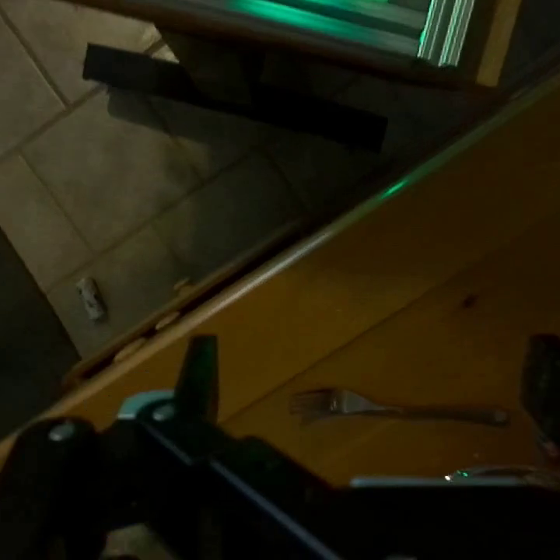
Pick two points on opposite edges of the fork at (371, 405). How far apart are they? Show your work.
Actual span: about 16.9 cm
Opposite edges: (290, 404), (499, 409)
Span in pixels = sqrt((499 - 290)^2 + (409 - 404)^2) = 209 px
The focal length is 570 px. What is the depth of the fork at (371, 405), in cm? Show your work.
Distance from the camera = focal length * actual span / span in pixels = 570 * 16.9 / 209 = 46.1 cm
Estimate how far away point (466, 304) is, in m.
0.450
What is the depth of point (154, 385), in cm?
47.2
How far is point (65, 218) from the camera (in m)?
1.429
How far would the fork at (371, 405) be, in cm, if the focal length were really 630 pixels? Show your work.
Distance from the camera = focal length * actual span / span in pixels = 630 * 16.9 / 209 = 50.9 cm
